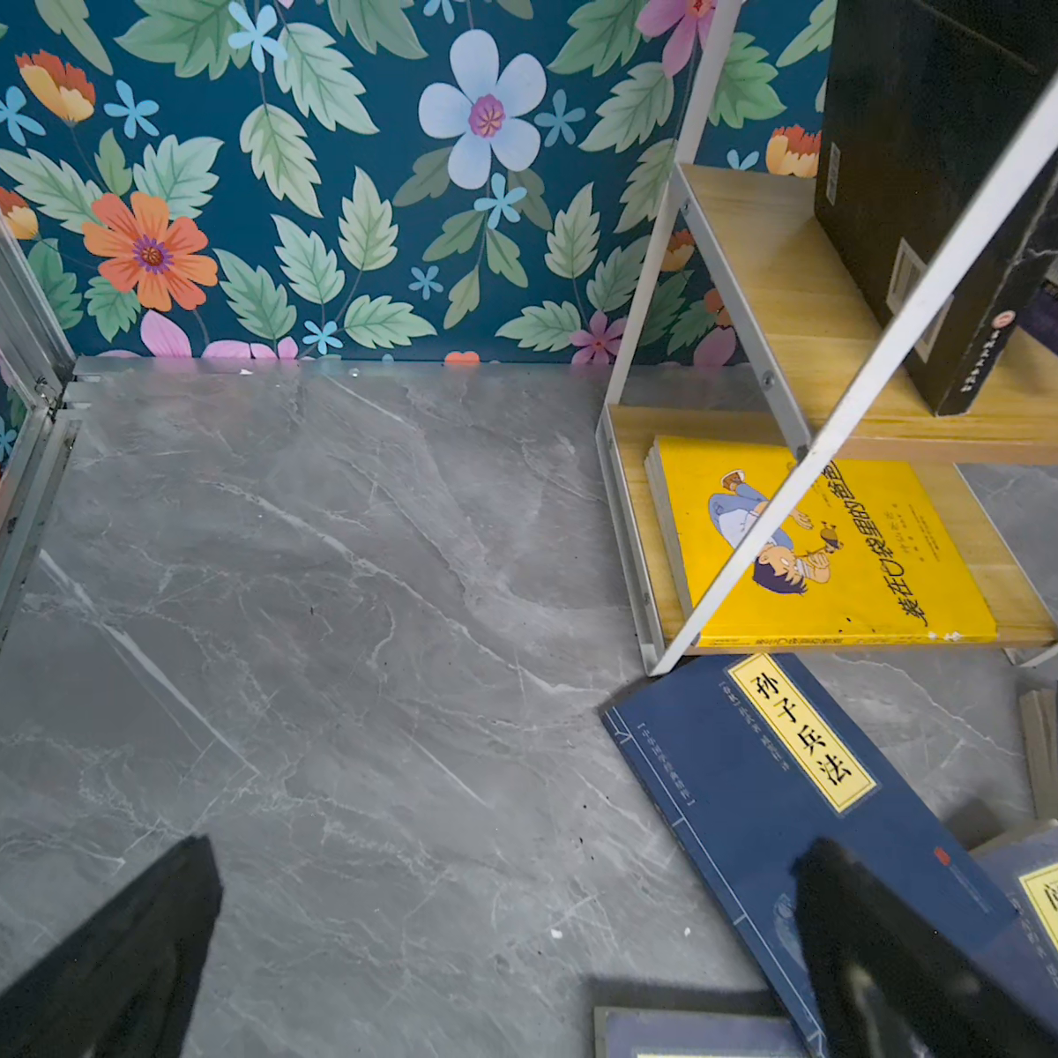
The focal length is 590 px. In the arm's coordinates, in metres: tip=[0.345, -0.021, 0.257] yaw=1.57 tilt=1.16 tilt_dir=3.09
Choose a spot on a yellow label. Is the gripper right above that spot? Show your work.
Yellow label: at (811, 740)
Going straight down, the gripper lands at: (451, 992)
Offset right in the image ≈ 0.208 m
Offset up in the image ≈ 0.116 m
Image right, in the arm's axes = (cos(yaw), sin(yaw)) = (cos(1.57), sin(1.57)) = (0.001, 1.000)
Image up, in the arm's axes = (-sin(yaw), cos(yaw)) = (-1.000, 0.001)
Move = offset right × image right + offset up × image up = 0.208 × (0.001, 1.000) + 0.116 × (-1.000, 0.001) = (-0.116, 0.208) m
Target = tip + move = (0.345, -0.021) + (-0.116, 0.208) = (0.229, 0.187) m
Length of the move = √((-0.116)² + 0.208²) = 0.238 m
Lined up (within 0.02 m)? 0.238 ≥ 0.02, so no
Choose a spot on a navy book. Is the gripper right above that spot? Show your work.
Navy book: at (758, 769)
Going straight down, the gripper lands at: (451, 992)
Offset right in the image ≈ 0.172 m
Offset up in the image ≈ 0.100 m
Image right, in the arm's axes = (cos(yaw), sin(yaw)) = (cos(1.57), sin(1.57)) = (0.001, 1.000)
Image up, in the arm's axes = (-sin(yaw), cos(yaw)) = (-1.000, 0.001)
Move = offset right × image right + offset up × image up = 0.172 × (0.001, 1.000) + 0.100 × (-1.000, 0.001) = (-0.100, 0.172) m
Target = tip + move = (0.345, -0.021) + (-0.100, 0.172) = (0.245, 0.151) m
Length of the move = √((-0.100)² + 0.172²) = 0.199 m
Lined up (within 0.02 m)? 0.199 ≥ 0.02, so no
